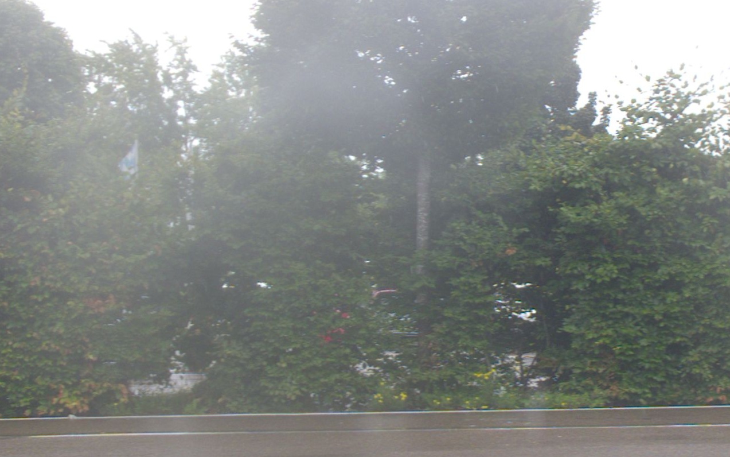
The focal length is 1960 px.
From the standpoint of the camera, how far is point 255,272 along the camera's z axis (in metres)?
17.5

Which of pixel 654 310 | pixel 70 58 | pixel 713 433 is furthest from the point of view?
pixel 70 58

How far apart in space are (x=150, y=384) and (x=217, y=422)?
1.58m

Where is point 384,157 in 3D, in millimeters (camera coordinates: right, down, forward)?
(181, -646, 18084)

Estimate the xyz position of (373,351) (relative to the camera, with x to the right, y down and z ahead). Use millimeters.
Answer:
(83, 1144, 18457)

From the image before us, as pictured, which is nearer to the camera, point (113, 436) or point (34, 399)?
point (113, 436)

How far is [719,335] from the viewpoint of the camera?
56.7 feet

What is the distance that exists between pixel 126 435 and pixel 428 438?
247 centimetres

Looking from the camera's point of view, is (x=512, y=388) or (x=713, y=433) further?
(x=512, y=388)

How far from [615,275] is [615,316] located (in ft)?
1.27

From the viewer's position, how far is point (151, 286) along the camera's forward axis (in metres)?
17.5

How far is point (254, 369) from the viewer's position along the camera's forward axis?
17.5 metres

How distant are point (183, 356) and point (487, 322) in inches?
117

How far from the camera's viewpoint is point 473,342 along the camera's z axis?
1751cm

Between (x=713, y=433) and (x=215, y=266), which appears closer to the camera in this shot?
(x=713, y=433)

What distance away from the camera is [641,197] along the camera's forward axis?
1749 centimetres

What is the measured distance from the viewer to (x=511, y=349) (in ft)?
59.2

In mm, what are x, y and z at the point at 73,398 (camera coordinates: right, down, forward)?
(-2580, 1493, 17471)

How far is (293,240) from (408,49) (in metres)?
1.97

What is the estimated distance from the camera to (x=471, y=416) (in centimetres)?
1751

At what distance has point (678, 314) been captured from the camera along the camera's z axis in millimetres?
17255

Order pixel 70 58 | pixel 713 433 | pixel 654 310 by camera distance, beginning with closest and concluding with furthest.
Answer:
pixel 713 433 → pixel 654 310 → pixel 70 58

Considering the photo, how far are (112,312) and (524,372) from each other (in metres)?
3.78
